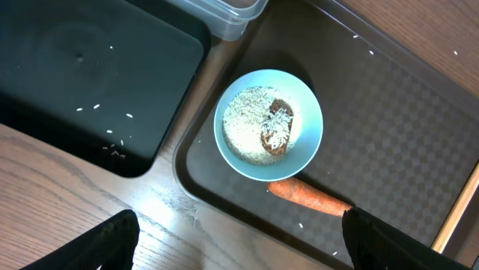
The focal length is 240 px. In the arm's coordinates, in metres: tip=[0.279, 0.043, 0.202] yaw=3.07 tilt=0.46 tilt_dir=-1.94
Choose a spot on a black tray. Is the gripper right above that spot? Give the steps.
Black tray: at (394, 160)
Where the gripper would land: (215, 159)
Offset right in the image ≈ 0.246 m
Offset up in the image ≈ -0.003 m
Image right, in the arm's axes = (cos(yaw), sin(yaw)) = (cos(3.07), sin(3.07)) = (-0.997, 0.072)
Image up, in the arm's axes = (-sin(yaw), cos(yaw)) = (-0.072, -0.997)
Move = offset right × image right + offset up × image up = 0.246 × (-0.997, 0.072) + (-0.003) × (-0.072, -0.997) = (-0.245, 0.021) m
New position = tip + move = (0.279, 0.043) + (-0.245, 0.021) = (0.034, 0.064) m
Distance to move = √((-0.245)² + 0.021²) = 0.246 m
Lined up (within 0.02 m)? 0.246 ≥ 0.02, so no
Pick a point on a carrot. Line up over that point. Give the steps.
Carrot: at (292, 190)
Where the gripper would land: (215, 159)
Offset right in the image ≈ 0.089 m
Offset up in the image ≈ -0.033 m
Image right, in the arm's axes = (cos(yaw), sin(yaw)) = (cos(3.07), sin(3.07)) = (-0.997, 0.072)
Image up, in the arm's axes = (-sin(yaw), cos(yaw)) = (-0.072, -0.997)
Move = offset right × image right + offset up × image up = 0.089 × (-0.997, 0.072) + (-0.033) × (-0.072, -0.997) = (-0.086, 0.039) m
New position = tip + move = (0.279, 0.043) + (-0.086, 0.039) = (0.193, 0.082) m
Distance to move = √((-0.086)² + 0.039²) = 0.094 m
Already lined up (within 0.02 m)? 0.094 ≥ 0.02, so no
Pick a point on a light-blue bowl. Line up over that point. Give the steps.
Light-blue bowl: at (272, 78)
Where the gripper would land: (215, 159)
Offset right in the image ≈ 0.061 m
Offset up in the image ≈ 0.096 m
Image right, in the arm's axes = (cos(yaw), sin(yaw)) = (cos(3.07), sin(3.07)) = (-0.997, 0.072)
Image up, in the arm's axes = (-sin(yaw), cos(yaw)) = (-0.072, -0.997)
Move = offset right × image right + offset up × image up = 0.061 × (-0.997, 0.072) + 0.096 × (-0.072, -0.997) = (-0.068, -0.091) m
New position = tip + move = (0.279, 0.043) + (-0.068, -0.091) = (0.211, -0.048) m
Distance to move = √((-0.068)² + (-0.091)²) = 0.114 m
Already lined up (within 0.02 m)? 0.114 ≥ 0.02, so no
